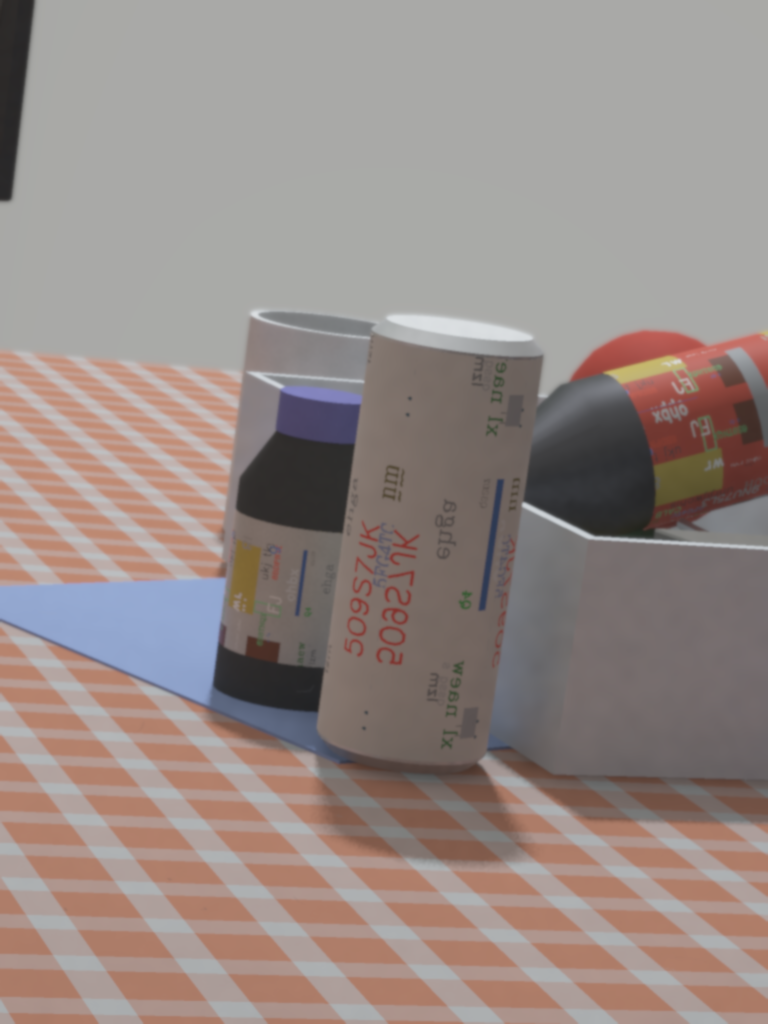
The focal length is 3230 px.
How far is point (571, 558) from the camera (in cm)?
100.0
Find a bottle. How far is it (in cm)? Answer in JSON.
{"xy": [654, 440], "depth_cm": 111.3}
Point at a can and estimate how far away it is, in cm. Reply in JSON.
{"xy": [429, 543], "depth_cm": 96.4}
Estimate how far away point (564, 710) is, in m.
1.000
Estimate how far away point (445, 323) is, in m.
0.985
